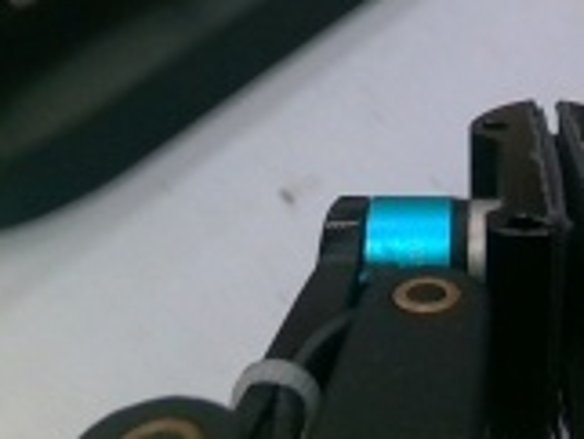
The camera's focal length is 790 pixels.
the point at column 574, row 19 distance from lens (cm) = 25.7
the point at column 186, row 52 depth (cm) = 30.5
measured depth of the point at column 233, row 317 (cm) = 23.5
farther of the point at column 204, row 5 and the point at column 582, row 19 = point at column 204, row 5
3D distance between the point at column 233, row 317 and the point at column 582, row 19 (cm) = 15.0
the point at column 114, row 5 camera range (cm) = 43.4
